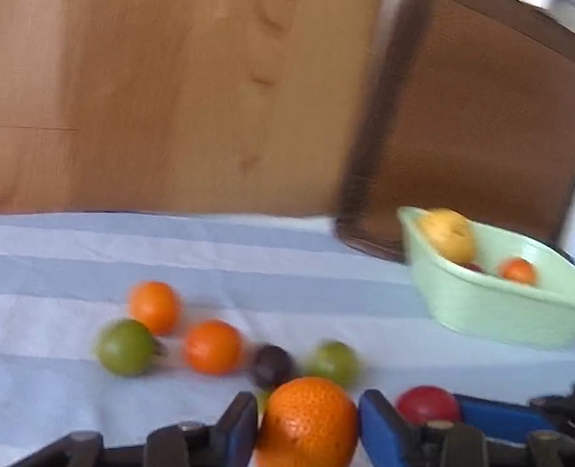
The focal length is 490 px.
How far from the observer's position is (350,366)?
0.254 m

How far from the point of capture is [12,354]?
0.734 feet

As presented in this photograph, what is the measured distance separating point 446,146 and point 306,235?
0.190 metres

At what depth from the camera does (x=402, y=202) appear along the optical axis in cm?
53.9

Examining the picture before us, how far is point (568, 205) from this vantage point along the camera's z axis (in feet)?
2.095

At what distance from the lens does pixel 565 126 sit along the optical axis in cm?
56.6

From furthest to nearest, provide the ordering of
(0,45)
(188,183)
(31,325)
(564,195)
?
(564,195) → (188,183) → (0,45) → (31,325)

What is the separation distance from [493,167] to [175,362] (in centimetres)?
46.2

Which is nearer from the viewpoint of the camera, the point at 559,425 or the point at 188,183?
the point at 559,425

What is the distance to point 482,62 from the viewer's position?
0.482 m

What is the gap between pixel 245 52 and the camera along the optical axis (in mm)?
434

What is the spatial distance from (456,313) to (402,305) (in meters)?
0.046

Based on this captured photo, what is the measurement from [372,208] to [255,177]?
0.135 metres

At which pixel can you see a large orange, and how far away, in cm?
(307, 436), 13.1 cm

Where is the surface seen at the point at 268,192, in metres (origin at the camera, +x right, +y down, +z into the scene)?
(-0.019, -0.043, 0.505)

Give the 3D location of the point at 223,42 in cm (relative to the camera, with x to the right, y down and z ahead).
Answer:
(-6.0, -17.7, 42.5)

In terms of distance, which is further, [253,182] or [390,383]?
[253,182]

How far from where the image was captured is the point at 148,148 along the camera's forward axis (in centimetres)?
44.6
